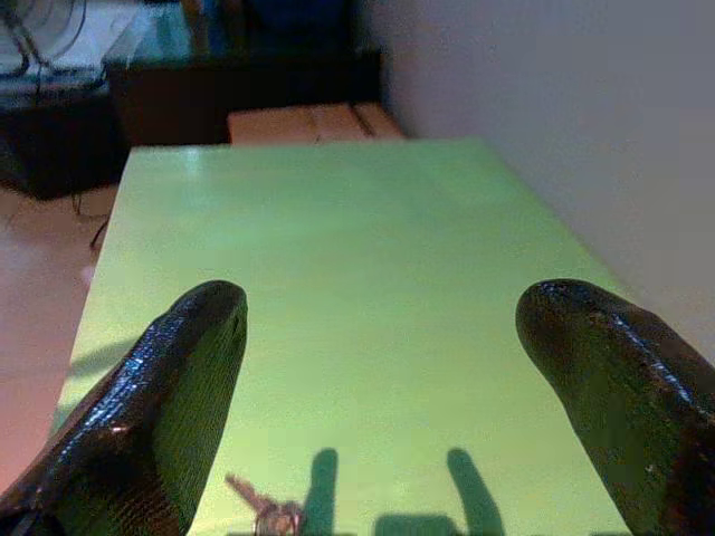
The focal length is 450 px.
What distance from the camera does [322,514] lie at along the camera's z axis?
0.797 feet

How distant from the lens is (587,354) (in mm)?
78

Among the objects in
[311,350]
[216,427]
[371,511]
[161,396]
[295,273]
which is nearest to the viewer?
[161,396]

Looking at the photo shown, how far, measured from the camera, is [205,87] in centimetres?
85.7

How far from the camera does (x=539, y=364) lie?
3.79 inches

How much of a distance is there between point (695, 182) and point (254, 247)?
34.9cm

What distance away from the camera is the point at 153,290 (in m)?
0.359

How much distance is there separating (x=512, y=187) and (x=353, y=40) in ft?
1.924

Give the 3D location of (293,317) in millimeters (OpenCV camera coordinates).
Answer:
(-49, 39, 346)

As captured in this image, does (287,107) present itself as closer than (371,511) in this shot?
No

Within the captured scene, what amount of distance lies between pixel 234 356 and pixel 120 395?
32 mm

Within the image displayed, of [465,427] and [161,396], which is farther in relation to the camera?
[465,427]

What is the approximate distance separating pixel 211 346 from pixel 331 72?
2.968 feet

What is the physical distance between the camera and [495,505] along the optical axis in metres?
0.249

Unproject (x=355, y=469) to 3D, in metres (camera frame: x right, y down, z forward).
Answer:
(-0.001, 0.117, 0.261)

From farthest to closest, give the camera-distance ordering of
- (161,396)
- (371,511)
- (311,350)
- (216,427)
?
(311,350)
(371,511)
(216,427)
(161,396)

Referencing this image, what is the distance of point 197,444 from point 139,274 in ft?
1.102

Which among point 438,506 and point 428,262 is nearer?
point 438,506

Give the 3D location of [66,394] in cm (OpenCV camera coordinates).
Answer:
(-18.4, 8.1, 28.7)

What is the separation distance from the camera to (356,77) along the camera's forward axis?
0.910 m

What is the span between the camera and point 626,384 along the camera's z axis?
0.069 meters

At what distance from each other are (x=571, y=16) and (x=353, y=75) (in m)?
0.549

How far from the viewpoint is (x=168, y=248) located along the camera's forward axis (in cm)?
39.8
